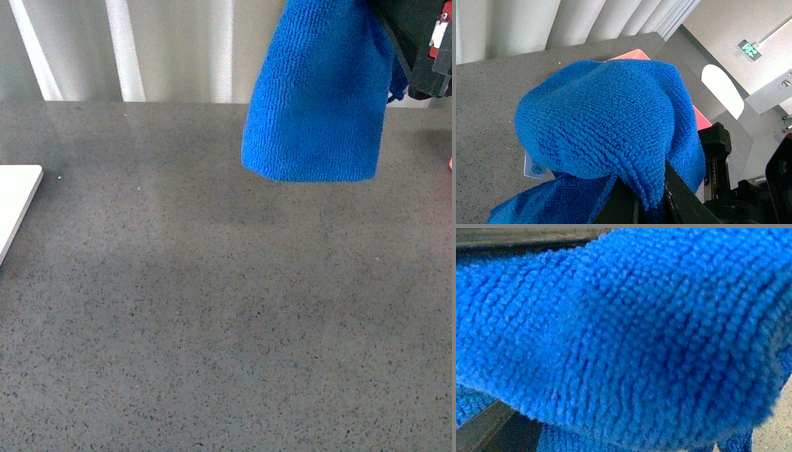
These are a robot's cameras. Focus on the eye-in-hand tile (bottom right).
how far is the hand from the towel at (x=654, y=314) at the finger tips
Roughly 4.5 centimetres.

